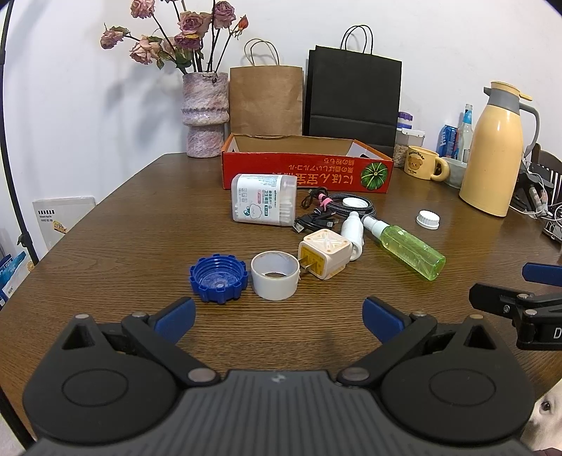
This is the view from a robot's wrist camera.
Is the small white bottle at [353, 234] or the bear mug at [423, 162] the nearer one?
small white bottle

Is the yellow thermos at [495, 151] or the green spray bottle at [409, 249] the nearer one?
green spray bottle

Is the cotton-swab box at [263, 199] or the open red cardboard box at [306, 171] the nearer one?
cotton-swab box

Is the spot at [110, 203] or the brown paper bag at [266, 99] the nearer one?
spot at [110, 203]

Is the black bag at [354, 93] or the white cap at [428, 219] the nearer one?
white cap

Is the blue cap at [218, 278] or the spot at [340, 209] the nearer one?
blue cap at [218, 278]

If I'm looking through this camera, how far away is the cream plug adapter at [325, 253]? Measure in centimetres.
24.8

